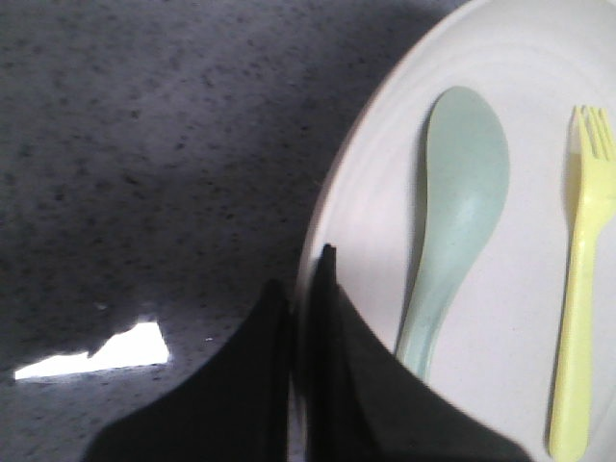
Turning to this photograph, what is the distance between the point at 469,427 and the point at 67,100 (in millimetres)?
166

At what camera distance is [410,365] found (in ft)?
0.566

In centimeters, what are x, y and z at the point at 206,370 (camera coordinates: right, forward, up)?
(-1.7, 7.9, -2.7)

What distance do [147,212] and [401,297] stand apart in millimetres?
101

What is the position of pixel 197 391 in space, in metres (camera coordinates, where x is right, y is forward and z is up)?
(-0.017, 0.072, -0.027)

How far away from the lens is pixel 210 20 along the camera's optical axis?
0.651ft

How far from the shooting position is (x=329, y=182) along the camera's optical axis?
127 mm

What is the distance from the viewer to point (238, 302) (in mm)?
201

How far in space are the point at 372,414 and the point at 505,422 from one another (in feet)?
0.534

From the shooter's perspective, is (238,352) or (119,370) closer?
(238,352)

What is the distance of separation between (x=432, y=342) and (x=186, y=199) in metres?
0.110

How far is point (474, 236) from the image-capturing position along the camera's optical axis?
0.180 m

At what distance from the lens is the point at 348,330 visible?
9.5 centimetres

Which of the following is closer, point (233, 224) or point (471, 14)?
point (471, 14)

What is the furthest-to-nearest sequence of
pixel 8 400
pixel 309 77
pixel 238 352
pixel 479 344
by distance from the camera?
pixel 309 77 > pixel 479 344 > pixel 8 400 > pixel 238 352

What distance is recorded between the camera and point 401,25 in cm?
25.0

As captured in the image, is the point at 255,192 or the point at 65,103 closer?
the point at 65,103

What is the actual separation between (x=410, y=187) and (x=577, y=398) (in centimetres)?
13.5

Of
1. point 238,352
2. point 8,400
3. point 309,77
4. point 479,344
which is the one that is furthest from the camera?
point 309,77

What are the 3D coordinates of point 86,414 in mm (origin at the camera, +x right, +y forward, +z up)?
(-80, 171, -74)

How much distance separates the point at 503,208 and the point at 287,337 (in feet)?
0.391

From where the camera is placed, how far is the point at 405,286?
0.170m

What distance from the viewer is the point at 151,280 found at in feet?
0.602
